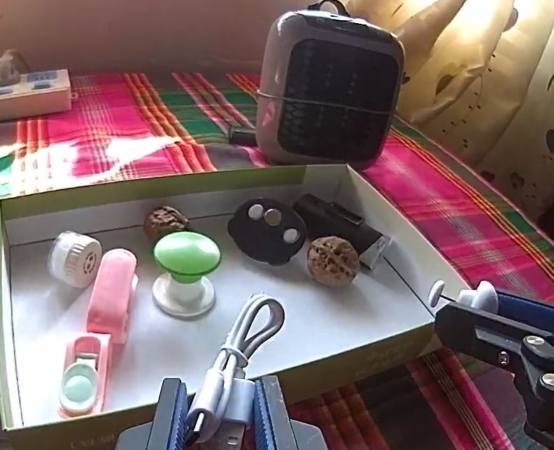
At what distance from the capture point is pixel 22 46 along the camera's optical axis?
45.2cm

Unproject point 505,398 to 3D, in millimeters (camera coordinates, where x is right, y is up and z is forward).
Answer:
(141, -97, 218)

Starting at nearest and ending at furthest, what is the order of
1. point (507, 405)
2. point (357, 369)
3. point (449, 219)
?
point (357, 369) < point (507, 405) < point (449, 219)

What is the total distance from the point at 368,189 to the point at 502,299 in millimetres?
144

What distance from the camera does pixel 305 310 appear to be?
236mm

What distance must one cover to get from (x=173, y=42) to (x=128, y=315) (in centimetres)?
46.3

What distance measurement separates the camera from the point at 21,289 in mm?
199

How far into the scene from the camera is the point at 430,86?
669 mm

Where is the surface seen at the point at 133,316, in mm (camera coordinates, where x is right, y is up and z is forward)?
(-71, -45, 205)

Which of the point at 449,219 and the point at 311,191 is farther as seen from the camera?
the point at 449,219

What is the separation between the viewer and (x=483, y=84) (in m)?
0.712

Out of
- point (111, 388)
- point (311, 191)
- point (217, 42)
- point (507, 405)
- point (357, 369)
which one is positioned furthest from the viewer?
point (217, 42)

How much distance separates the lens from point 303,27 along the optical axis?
30.5 cm

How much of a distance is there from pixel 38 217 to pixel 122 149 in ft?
0.428

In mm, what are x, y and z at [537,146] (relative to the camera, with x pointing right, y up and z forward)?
(561, 183, 795)

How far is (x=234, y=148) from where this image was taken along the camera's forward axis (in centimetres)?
37.4

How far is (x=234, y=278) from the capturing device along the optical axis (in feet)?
0.799

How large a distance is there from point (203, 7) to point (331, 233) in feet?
1.360

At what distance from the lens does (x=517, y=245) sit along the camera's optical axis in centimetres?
36.9

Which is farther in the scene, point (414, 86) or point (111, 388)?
point (414, 86)

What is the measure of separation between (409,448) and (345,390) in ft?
0.144

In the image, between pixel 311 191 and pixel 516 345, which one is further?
pixel 311 191

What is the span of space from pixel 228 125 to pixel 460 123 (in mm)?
517
